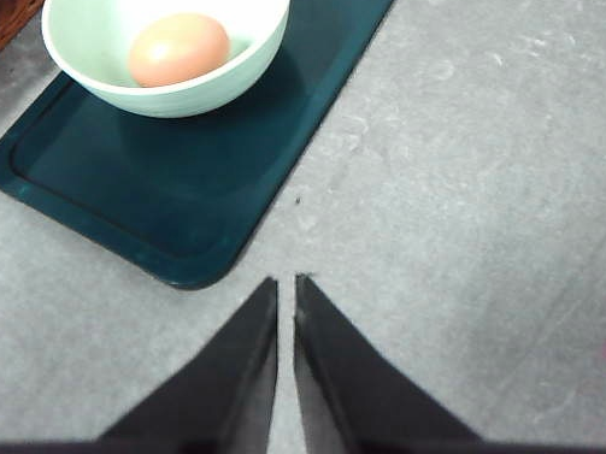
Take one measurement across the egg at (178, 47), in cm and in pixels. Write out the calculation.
Actual size: about 6.0 cm
Edges: (126, 65), (226, 31)
Size in the image = sqrt((226 - 126)^2 + (65 - 31)^2) = 106 px
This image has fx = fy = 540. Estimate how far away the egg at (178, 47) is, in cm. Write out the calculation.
Depth = focal length * actual size / size in the image = 540 * 6.0 / 106 = 30.6 cm
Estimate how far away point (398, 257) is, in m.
0.27
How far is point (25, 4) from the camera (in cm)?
36.6
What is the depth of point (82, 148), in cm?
31.8
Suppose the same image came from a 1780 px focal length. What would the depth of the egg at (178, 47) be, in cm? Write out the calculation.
Depth = focal length * actual size / size in the image = 1780 * 6.0 / 106 = 100.8 cm
